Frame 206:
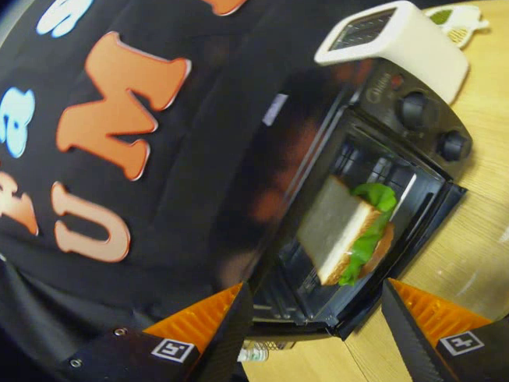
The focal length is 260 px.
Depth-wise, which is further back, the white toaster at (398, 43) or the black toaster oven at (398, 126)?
the white toaster
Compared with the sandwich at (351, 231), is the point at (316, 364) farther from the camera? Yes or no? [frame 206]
yes
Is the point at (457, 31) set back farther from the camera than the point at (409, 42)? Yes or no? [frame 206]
yes
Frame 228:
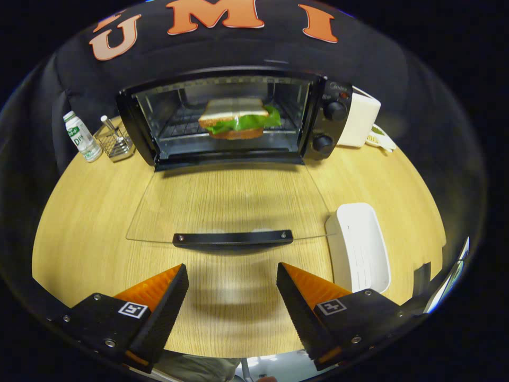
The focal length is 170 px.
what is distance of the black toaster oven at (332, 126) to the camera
23.0 cm
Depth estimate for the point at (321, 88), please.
17.7 cm
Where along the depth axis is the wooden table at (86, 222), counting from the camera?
20.8 cm
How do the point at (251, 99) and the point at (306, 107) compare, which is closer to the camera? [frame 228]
the point at (306, 107)
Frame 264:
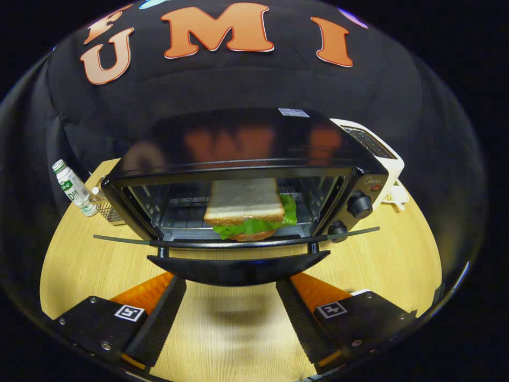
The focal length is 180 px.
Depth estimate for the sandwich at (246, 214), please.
20.9 cm
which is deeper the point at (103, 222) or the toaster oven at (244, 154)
the point at (103, 222)
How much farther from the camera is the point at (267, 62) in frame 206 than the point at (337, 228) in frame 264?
32.8 cm
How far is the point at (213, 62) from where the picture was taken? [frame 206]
54.6 cm
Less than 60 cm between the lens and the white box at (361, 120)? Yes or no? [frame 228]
yes
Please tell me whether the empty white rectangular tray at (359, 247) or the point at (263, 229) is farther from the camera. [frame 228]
the point at (263, 229)
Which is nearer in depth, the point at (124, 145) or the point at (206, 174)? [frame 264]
the point at (206, 174)
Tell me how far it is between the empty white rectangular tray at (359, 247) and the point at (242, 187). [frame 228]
20.5 cm
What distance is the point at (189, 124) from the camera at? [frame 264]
24.1 cm
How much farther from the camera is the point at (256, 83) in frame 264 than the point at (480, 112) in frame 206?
26.0 cm
